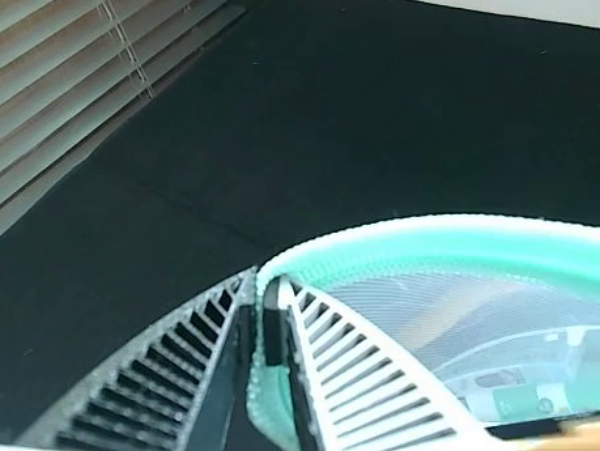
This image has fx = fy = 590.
**Question:** Estimate how far from the lens point (x=130, y=420) is. (Unit: cm) No need to be exact.
**Answer:** 9 cm.

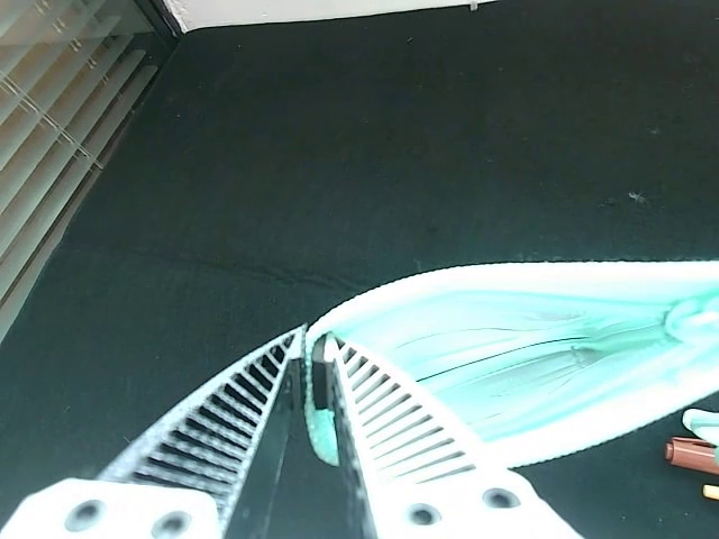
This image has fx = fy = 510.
**Question:** Estimate how far from the lens point (x=508, y=514) is. (Unit: cm) No need to be exact.
**Answer:** 7 cm.

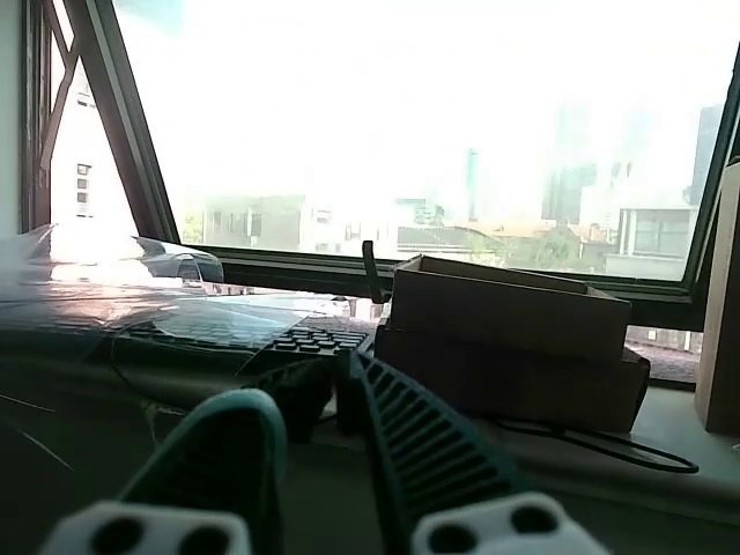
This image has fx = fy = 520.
**Question:** Estimate how far from the lens point (x=436, y=199) is. (Unit: cm) No need to be exact.
**Answer:** 70 cm.

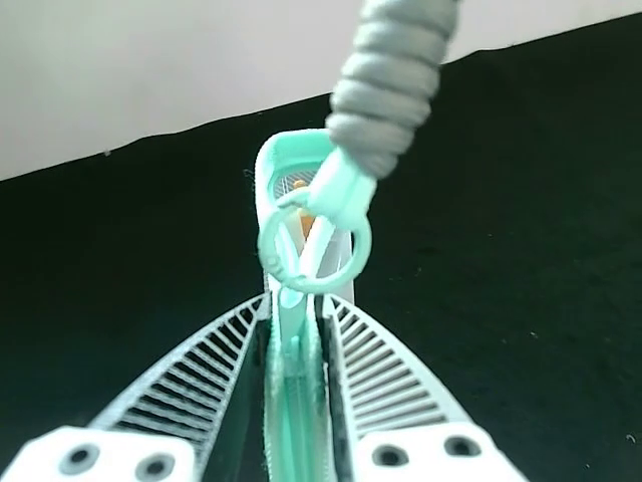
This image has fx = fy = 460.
**Question:** Estimate how far from the lens point (x=419, y=347) is. (Unit: cm) No need to be exact.
**Answer:** 33 cm.

